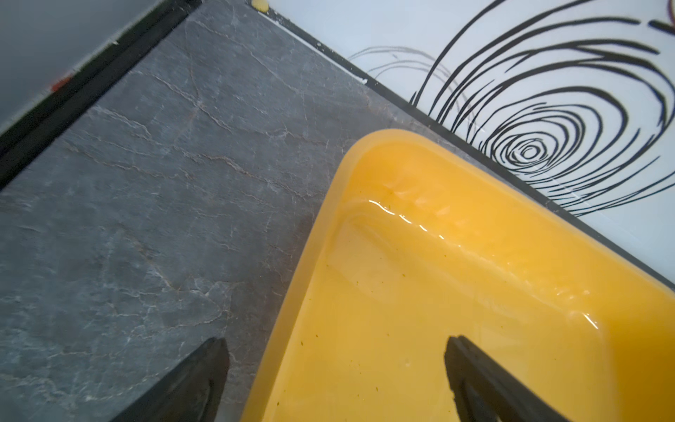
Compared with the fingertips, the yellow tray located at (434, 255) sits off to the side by 9.0cm to the right.
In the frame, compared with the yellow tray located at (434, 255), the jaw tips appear lower.
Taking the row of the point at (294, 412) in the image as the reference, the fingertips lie above it.
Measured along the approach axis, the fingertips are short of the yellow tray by 11.1cm.
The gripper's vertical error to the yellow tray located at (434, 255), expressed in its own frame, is 4.0cm down.
